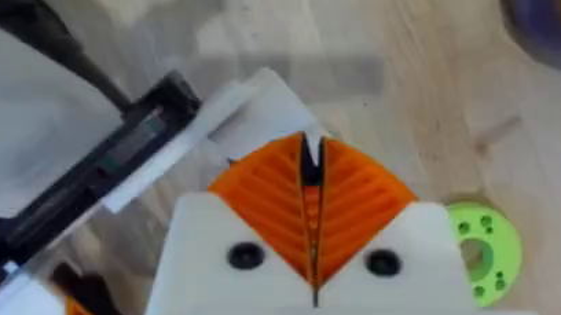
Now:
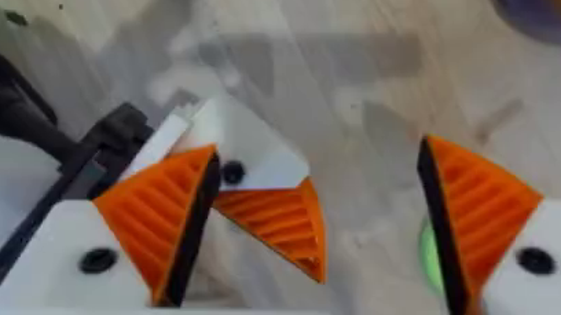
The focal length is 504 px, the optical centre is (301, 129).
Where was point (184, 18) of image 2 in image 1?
[216, 7]
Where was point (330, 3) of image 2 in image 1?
[355, 3]
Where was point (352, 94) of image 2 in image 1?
[366, 93]
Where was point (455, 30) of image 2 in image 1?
[468, 43]
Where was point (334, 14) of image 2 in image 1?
[358, 14]
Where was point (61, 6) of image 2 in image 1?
out of view
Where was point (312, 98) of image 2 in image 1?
[328, 92]
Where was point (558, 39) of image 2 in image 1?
[560, 63]
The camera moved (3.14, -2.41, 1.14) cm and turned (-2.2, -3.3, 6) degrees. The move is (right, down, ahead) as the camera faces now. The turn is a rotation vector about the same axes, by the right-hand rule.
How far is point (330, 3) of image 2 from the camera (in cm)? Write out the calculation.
Match in image 1: (355, 3)
Lens distortion: small
Corrected for the turn = (355, 3) rotated by (2.2, 3.3, -6) degrees = (370, -25)
Shift in x = 370 - 330 = 40 px
Pixels from centre = 370 - 301 = 69 px
Depth = (focal length * move right - pixels from centre * move ahead) / shift = (504 * 3.14 - 69 * 1.14) / 40 = (1582.56 - 78.66) / 40 = 1503.9 / 40 = 37.6 cm
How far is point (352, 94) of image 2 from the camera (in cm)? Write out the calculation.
Match in image 1: (366, 93)
Lens distortion: small
Corrected for the turn = (366, 93) rotated by (2.2, 3.3, -6) degrees = (391, 65)
Shift in x = 391 - 352 = 39 px
Pixels from centre = 391 - 301 = 90 px
Depth = (focal length * move right - pixels from centre * move ahead) / shift = (504 * 3.14 - 90 * 1.14) / 39 = (1582.56 - 102.6) / 39 = 1479.96 / 39 = 37.9 cm
